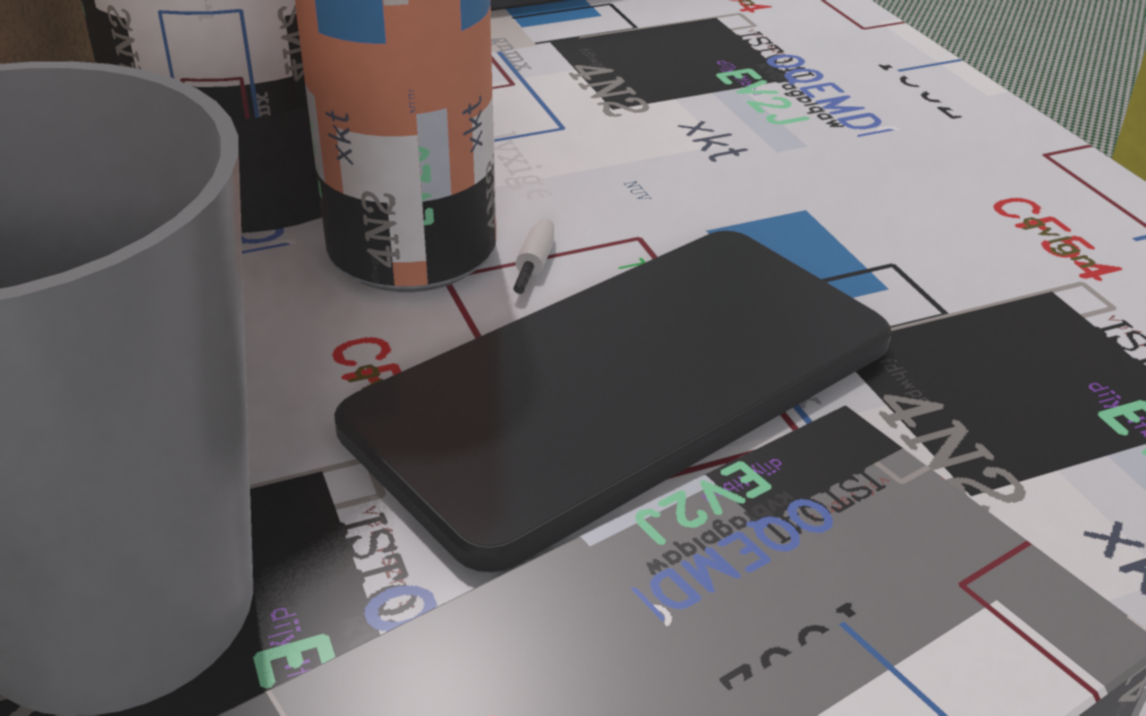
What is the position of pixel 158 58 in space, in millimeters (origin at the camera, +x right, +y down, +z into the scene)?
(-122, -88, 368)

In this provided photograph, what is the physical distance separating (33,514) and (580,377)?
15.4 cm

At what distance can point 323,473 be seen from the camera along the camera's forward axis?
1.031ft

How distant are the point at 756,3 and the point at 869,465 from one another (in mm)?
396

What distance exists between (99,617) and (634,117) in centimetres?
29.6

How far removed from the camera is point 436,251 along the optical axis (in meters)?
0.367

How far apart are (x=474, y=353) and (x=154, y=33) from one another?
5.28 inches

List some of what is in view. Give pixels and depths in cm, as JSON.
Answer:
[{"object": "phone", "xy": [603, 395], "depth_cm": 32.8}]

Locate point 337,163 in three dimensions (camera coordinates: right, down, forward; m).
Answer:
(-0.066, -0.055, 0.353)

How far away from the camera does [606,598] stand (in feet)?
0.610

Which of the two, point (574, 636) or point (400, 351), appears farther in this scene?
point (400, 351)

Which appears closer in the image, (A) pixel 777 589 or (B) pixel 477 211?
(A) pixel 777 589

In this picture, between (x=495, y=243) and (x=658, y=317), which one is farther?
(x=495, y=243)

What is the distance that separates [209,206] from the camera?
0.204 m

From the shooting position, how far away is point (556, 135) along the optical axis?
459 mm

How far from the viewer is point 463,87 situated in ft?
1.123

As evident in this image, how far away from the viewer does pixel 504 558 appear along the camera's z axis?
28.5 centimetres

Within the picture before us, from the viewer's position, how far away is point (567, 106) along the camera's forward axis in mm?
478
